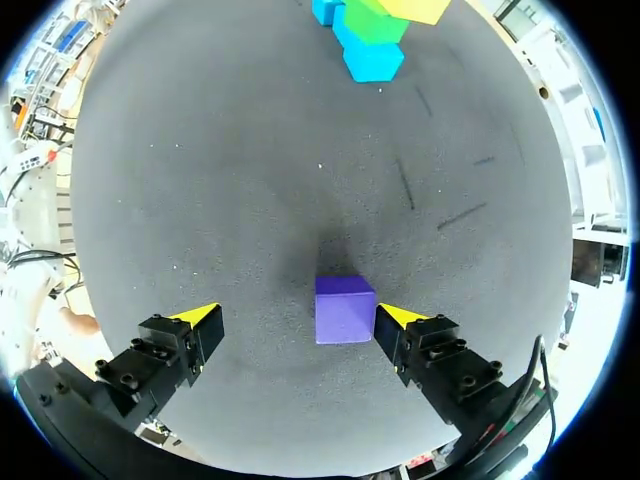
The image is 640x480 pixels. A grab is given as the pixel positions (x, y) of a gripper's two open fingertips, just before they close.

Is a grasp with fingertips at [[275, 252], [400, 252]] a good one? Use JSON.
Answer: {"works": false, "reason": "misses"}

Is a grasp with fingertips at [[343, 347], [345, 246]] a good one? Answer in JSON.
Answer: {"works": true}

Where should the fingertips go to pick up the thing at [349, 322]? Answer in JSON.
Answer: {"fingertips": [[297, 303], [384, 300]]}

